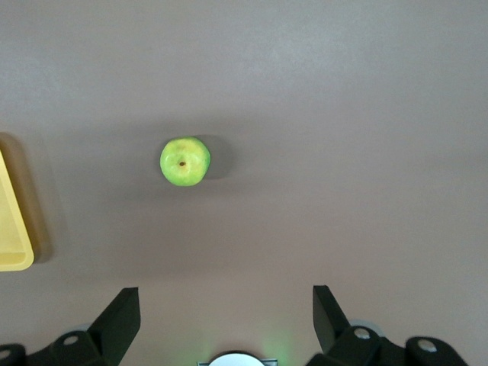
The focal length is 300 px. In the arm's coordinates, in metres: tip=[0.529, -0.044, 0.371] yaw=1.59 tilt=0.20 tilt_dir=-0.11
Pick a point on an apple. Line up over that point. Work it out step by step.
Apple: at (185, 155)
Spot straight below the gripper: (242, 151)
Error right in the picture ≈ -0.087 m
Error up in the picture ≈ 0.009 m
Picture right, in the arm's axes = (cos(yaw), sin(yaw)) = (cos(1.59), sin(1.59)) = (-0.019, 1.000)
Picture up, in the arm's axes = (-sin(yaw), cos(yaw)) = (-1.000, -0.019)
Move = error right × picture right + error up × picture up = -0.087 × (-0.019, 1.000) + 0.009 × (-1.000, -0.019) = (-0.007, -0.087) m
New position = tip + move = (0.529, -0.044) + (-0.007, -0.087) = (0.522, -0.131) m
Distance to move = √((-0.007)² + (-0.087)²) = 0.087 m
Lined up to begin with (within 0.02 m)? 0.087 ≥ 0.02, so no
